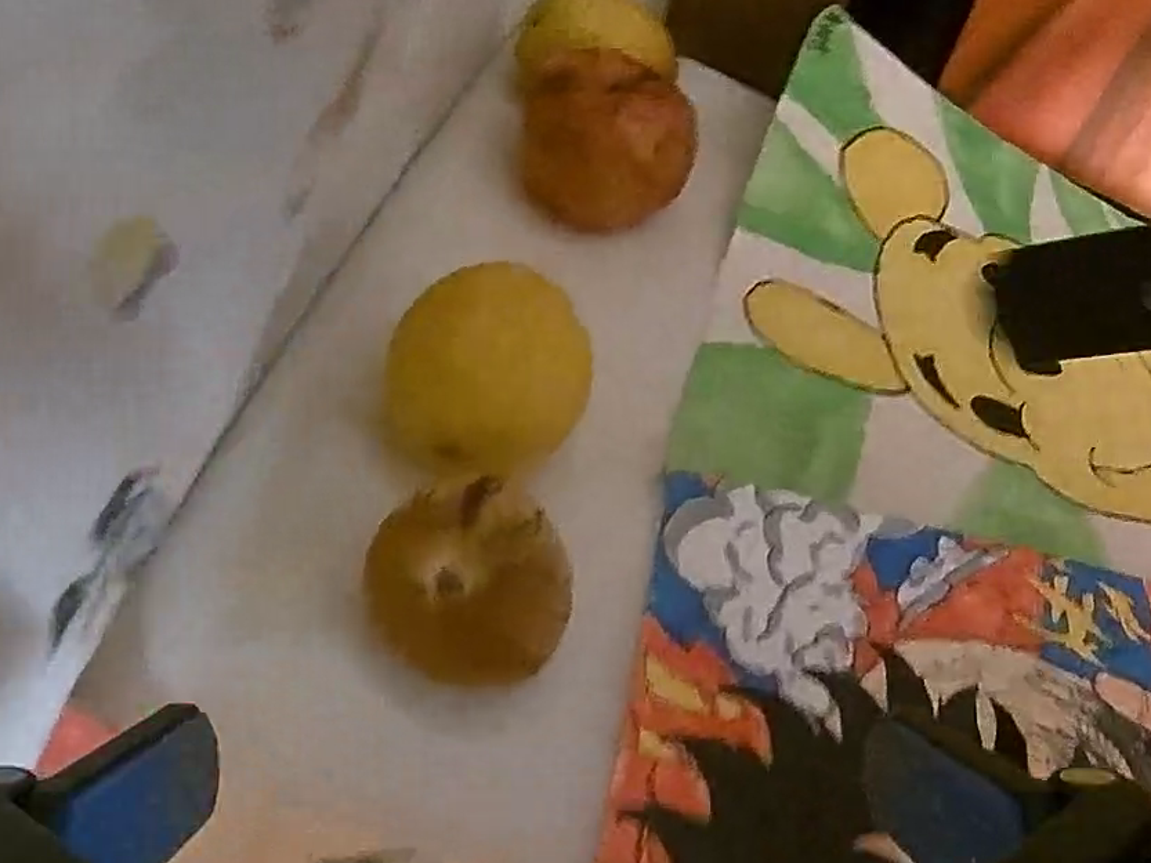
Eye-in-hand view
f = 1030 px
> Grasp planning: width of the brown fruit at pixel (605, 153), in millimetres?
60 mm
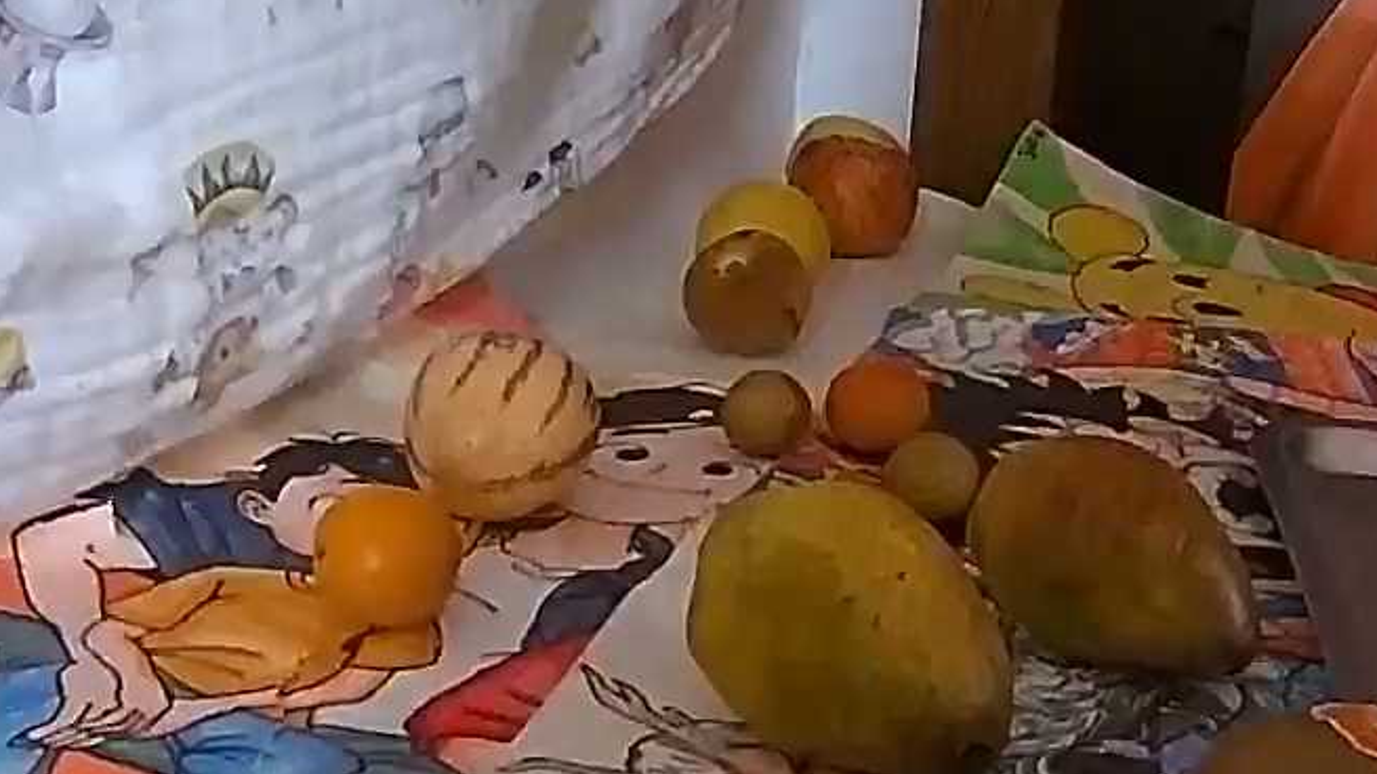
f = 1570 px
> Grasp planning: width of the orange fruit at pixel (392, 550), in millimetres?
34 mm
